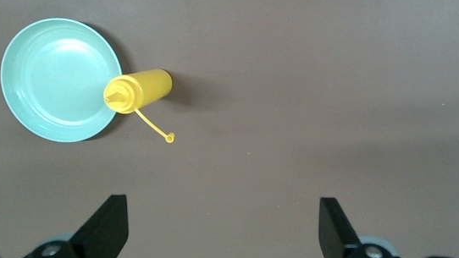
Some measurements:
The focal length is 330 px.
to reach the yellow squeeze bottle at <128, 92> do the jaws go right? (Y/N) N
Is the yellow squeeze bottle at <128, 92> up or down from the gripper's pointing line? up
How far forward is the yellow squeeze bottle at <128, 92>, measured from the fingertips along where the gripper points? about 0.227 meters
